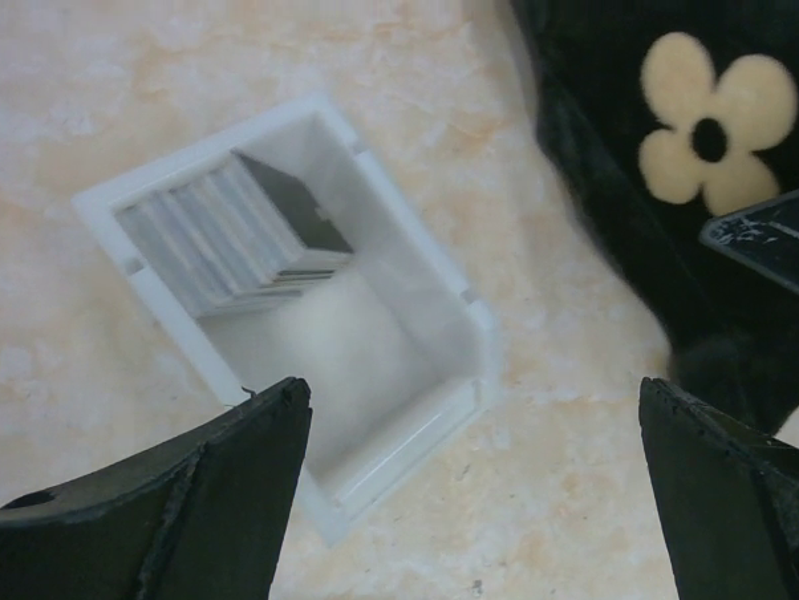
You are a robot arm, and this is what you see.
Would the white tray go between two walls 30 centimetres apart?
A. No
B. Yes
=> B.
Which is closer to where the photo was taken from, the credit cards or the white tray?
A. the white tray
B. the credit cards
=> B.
I need the length of the white tray.
A. 3.9 centimetres
B. 17.9 centimetres
C. 8.4 centimetres
D. 1.8 centimetres
=> B.
Distance between the credit cards @ column 232, row 231 and the white tray @ column 425, row 451 please
A. 22.3 centimetres
B. 35.5 centimetres
C. 56.6 centimetres
D. 14.0 centimetres
=> D.
